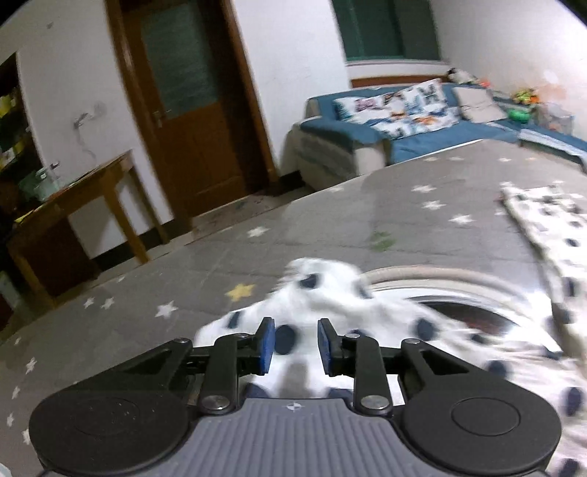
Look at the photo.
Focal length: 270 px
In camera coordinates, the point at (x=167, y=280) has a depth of 27.6 centimetres.
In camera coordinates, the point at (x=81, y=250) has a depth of 167.7 centimetres.
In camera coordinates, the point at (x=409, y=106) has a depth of 184.2 centimetres.
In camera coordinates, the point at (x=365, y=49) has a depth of 234.9 centimetres.
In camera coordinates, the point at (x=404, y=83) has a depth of 233.9 centimetres.
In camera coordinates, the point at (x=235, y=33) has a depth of 136.8 centimetres.
